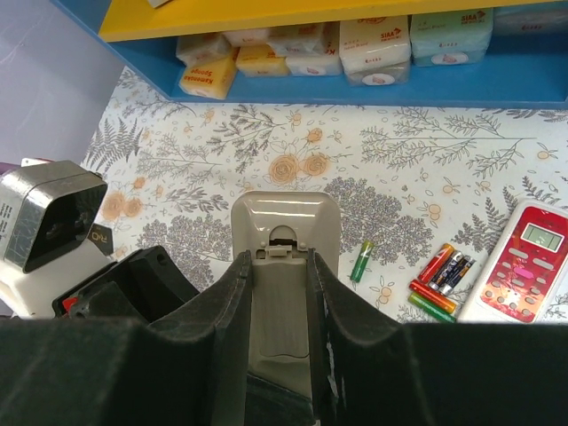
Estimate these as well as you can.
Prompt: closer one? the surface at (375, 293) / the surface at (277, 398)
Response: surface at (277, 398)

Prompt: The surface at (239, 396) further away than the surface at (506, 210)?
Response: no

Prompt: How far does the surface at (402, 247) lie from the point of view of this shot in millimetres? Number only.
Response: 349

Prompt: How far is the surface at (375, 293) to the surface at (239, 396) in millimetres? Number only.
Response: 275

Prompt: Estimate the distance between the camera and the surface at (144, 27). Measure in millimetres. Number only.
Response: 379

